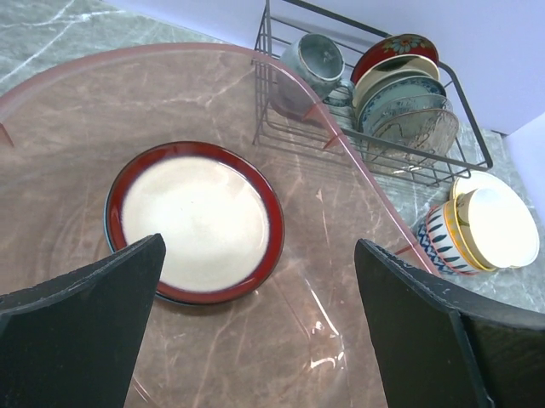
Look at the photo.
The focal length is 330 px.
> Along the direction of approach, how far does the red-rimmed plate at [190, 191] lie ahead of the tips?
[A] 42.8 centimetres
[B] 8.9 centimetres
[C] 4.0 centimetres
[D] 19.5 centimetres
D
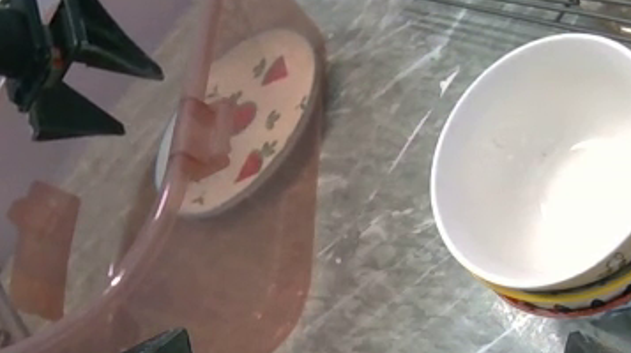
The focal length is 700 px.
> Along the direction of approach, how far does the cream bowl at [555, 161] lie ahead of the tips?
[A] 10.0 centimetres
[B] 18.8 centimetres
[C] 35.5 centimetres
B
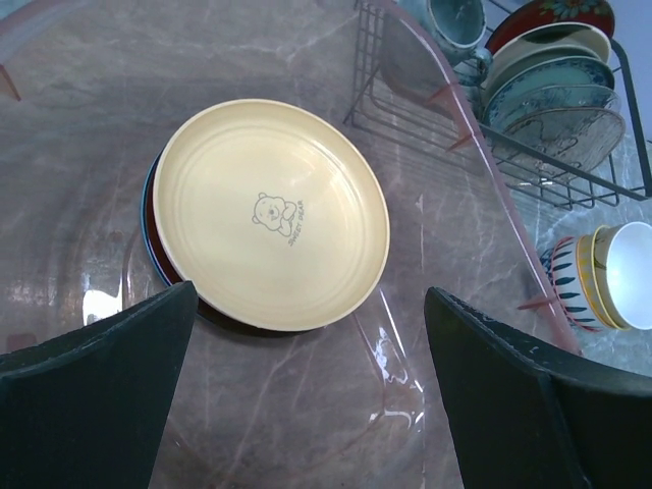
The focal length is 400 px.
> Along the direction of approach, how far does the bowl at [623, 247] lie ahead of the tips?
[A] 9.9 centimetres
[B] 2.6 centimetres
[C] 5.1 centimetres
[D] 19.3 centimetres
D
